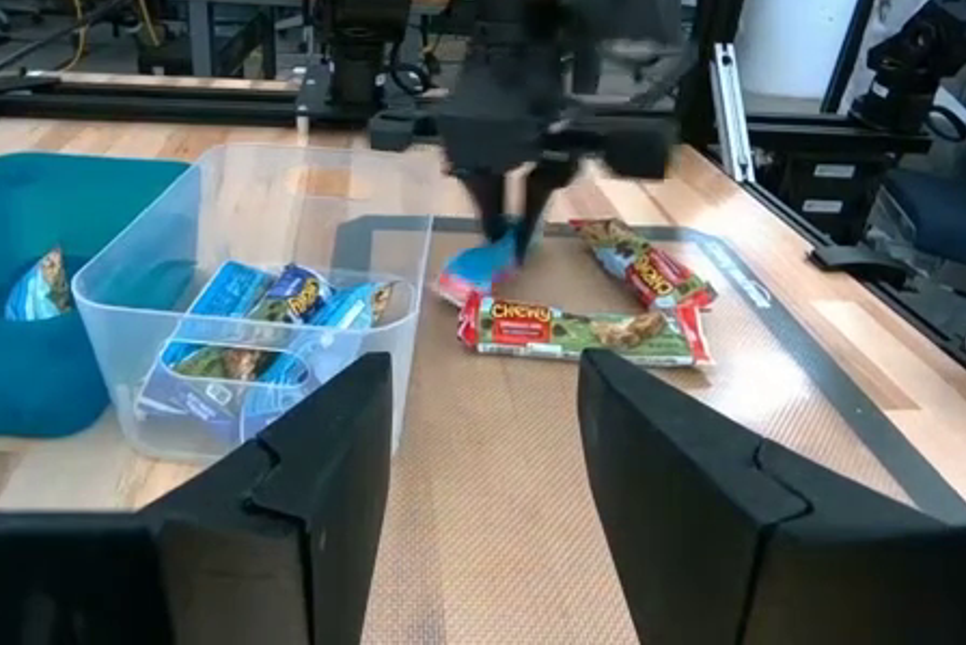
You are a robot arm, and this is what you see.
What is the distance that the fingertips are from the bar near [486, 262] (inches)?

13.3 in.

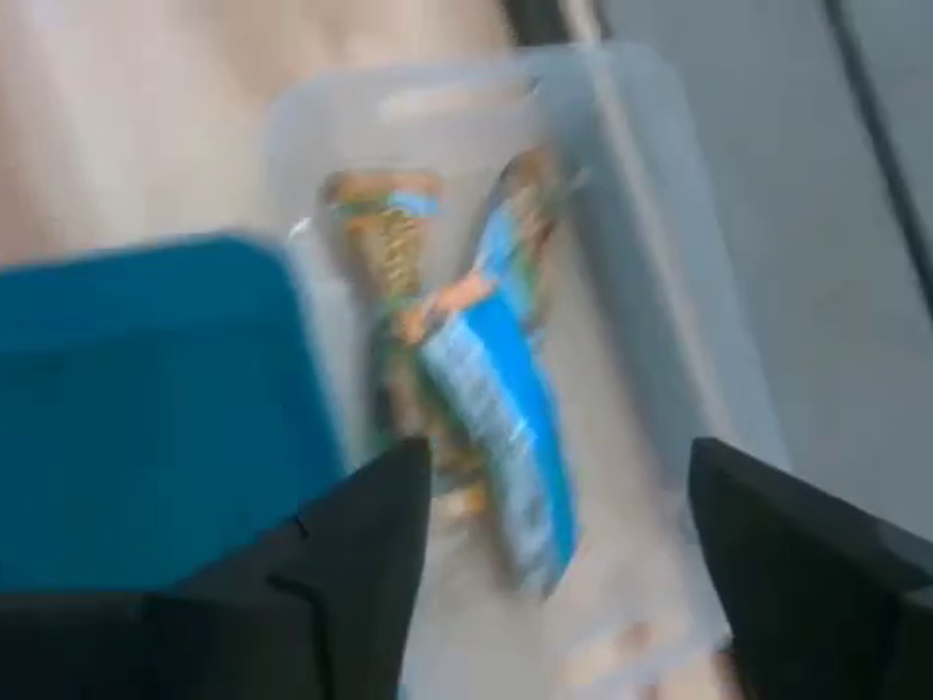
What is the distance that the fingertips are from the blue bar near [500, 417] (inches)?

4.6 in.

